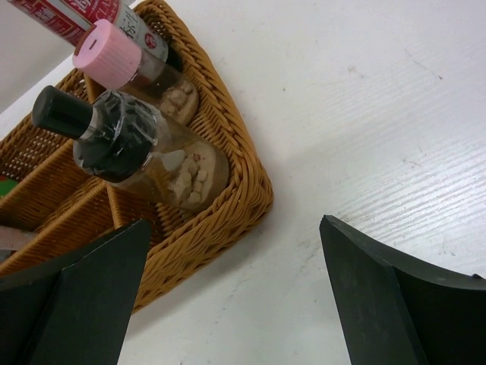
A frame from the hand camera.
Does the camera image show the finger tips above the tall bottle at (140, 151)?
no
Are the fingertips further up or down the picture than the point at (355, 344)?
up
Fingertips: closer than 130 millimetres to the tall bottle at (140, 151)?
yes
